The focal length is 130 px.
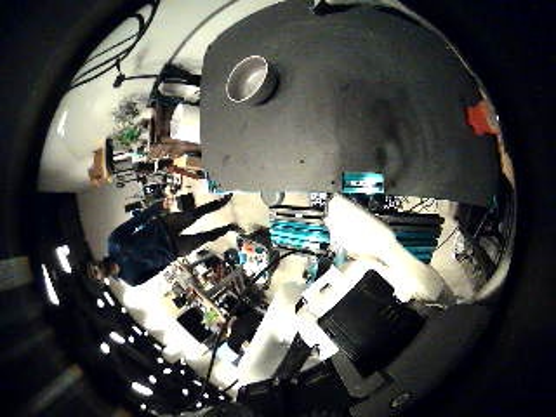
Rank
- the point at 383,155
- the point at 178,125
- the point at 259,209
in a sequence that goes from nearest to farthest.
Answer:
the point at 383,155, the point at 178,125, the point at 259,209

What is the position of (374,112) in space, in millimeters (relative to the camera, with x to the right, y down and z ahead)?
(208, -199, 197)

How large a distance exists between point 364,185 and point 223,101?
546 mm

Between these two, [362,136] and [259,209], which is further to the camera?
[259,209]

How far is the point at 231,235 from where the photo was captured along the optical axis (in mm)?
2220

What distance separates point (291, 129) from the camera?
30.7 cm

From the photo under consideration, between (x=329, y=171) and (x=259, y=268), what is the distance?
1588mm

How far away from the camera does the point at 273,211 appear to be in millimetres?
515

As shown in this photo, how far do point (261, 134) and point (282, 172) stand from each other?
13.1 centimetres

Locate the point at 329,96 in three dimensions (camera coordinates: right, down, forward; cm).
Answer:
(12.4, -25.4, 23.5)

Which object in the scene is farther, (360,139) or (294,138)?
(294,138)

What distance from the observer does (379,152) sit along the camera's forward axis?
0.713 ft

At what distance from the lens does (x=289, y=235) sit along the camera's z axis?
505mm

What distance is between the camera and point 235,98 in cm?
31.1

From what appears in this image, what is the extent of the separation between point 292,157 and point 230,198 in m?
1.81

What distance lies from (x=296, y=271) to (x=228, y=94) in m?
2.09

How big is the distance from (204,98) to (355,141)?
2.143 feet

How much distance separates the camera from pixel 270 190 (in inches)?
15.10

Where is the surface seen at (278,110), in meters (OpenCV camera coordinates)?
(0.009, -0.258, 0.309)

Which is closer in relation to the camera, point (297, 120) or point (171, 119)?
point (297, 120)

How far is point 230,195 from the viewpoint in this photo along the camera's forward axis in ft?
6.43

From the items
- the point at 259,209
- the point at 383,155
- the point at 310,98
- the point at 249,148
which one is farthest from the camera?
the point at 259,209

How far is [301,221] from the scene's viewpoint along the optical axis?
467mm
